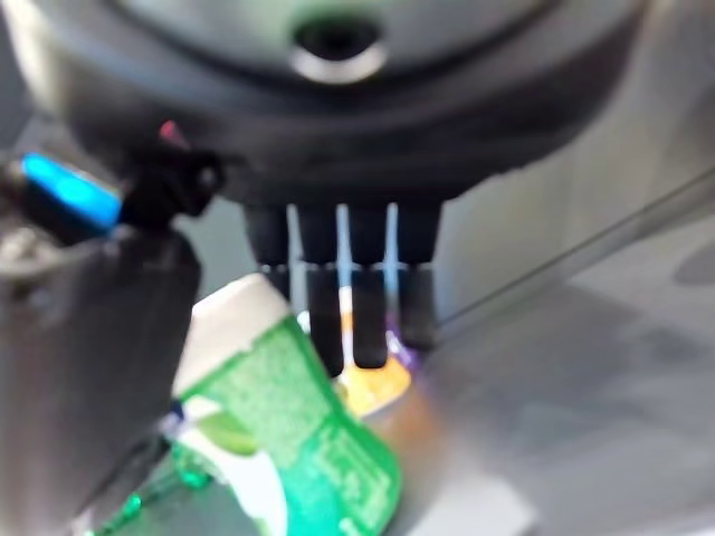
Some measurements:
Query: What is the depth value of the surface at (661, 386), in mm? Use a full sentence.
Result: The range from the camera to the surface at (661, 386) is 83 mm.
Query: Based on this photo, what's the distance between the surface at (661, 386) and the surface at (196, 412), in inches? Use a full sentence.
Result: The surface at (661, 386) and the surface at (196, 412) are 4.6 in apart.
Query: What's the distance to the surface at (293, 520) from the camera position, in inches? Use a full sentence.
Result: In camera coordinates, the surface at (293, 520) has a depth of 3.9 in.
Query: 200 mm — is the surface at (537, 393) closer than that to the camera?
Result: yep
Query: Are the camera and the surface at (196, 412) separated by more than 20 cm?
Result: nope
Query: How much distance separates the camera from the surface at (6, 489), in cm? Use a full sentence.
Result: The surface at (6, 489) lies at roughly 5.3 cm from the camera.
